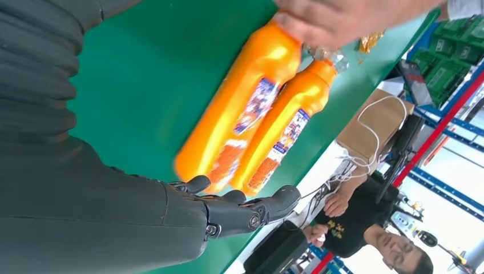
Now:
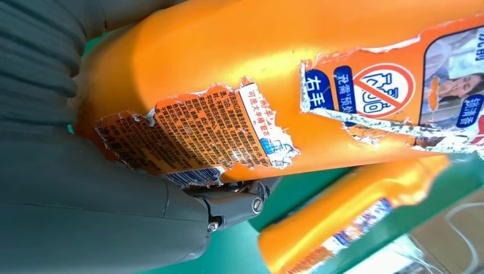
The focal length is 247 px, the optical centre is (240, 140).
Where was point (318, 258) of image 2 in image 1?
[268, 168]
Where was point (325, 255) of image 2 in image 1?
[272, 165]
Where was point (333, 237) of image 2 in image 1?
[273, 148]
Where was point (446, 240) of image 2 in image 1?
[359, 135]
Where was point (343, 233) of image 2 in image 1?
[279, 144]
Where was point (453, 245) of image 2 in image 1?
[364, 137]
